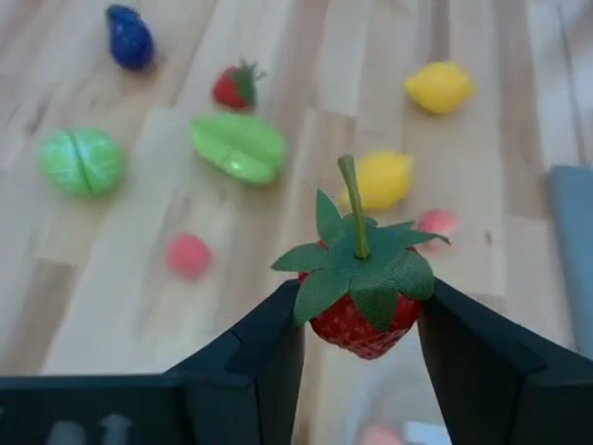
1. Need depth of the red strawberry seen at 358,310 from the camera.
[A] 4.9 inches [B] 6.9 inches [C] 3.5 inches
C
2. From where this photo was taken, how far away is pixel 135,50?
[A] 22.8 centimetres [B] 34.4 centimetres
B
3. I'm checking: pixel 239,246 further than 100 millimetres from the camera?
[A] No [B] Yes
B
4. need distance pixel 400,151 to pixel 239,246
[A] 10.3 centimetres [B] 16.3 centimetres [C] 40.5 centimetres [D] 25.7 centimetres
B
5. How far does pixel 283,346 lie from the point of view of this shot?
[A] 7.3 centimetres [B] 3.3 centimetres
A
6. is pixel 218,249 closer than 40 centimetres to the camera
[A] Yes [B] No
A
